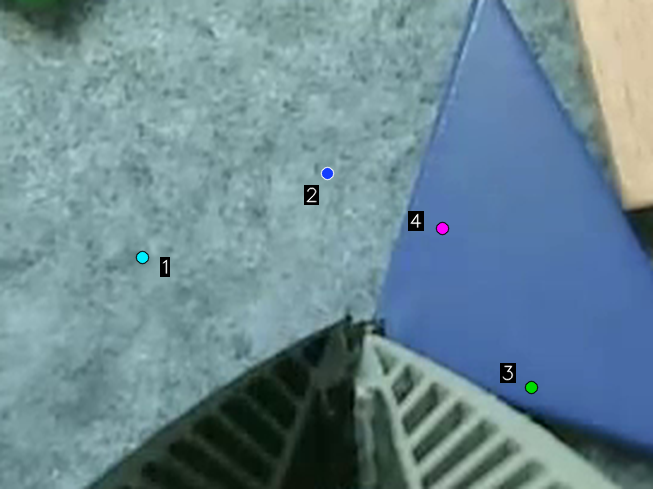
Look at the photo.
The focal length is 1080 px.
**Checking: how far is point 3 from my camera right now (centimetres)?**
12.3 cm

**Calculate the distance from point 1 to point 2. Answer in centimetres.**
2.7 cm

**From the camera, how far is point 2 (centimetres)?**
13.7 cm

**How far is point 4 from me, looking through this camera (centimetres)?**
12.7 cm

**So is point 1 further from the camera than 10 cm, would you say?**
yep

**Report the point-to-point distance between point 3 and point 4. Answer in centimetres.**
2.1 cm

